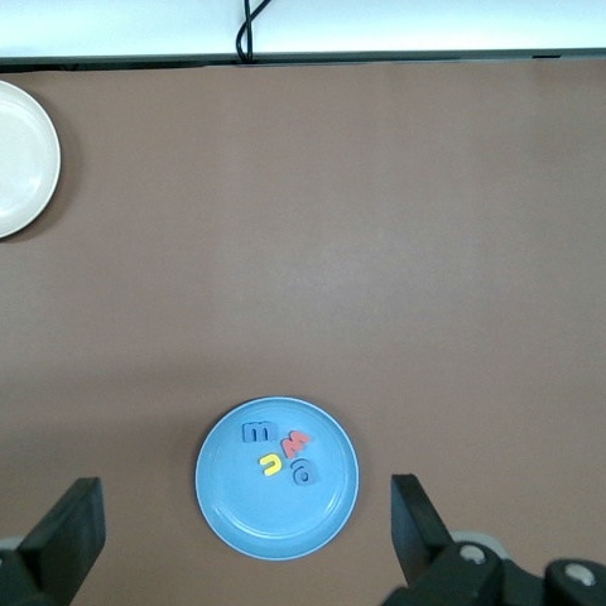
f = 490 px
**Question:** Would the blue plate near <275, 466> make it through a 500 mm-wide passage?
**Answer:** Yes.

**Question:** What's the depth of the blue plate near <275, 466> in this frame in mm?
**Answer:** 602

